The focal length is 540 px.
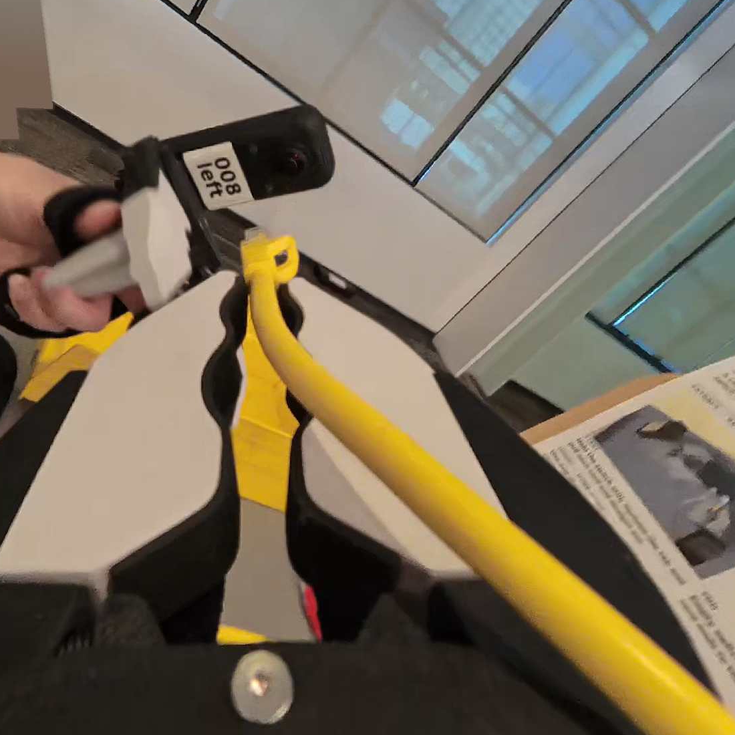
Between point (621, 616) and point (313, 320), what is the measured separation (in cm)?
6.7

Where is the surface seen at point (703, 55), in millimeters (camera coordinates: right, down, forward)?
(1769, -1736, 3179)

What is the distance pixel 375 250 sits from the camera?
11.248ft

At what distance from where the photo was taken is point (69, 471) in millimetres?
72

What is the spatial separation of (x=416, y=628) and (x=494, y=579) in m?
0.010

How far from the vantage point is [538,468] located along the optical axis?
0.280 feet

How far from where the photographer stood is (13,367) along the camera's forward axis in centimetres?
39.4

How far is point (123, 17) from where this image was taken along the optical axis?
86.44 inches

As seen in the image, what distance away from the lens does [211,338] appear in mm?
100

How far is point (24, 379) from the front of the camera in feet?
1.368

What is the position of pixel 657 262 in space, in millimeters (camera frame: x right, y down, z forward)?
(1981, -798, 4267)

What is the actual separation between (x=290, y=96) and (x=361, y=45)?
450 millimetres

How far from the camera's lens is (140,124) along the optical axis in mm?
2515

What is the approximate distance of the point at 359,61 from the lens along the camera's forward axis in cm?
273.2

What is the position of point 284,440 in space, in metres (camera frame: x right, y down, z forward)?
(-0.077, 0.059, 0.459)
